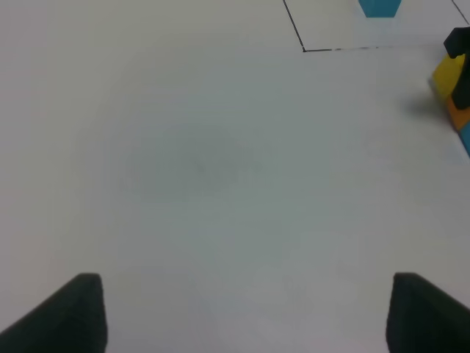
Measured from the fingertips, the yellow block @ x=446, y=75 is four hundred thirty-eight millimetres away.
